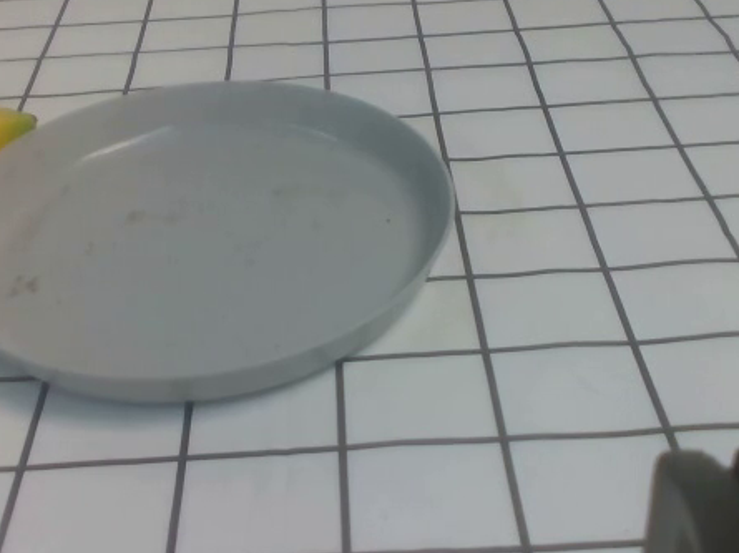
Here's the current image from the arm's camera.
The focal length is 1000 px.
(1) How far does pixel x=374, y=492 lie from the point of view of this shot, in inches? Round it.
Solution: 11
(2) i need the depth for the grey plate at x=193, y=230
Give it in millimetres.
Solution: 395
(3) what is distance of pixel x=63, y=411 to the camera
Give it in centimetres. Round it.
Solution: 32
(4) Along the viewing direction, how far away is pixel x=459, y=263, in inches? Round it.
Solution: 15
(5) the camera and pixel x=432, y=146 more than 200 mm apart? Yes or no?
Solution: Yes
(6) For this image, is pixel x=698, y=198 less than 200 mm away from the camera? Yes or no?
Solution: No
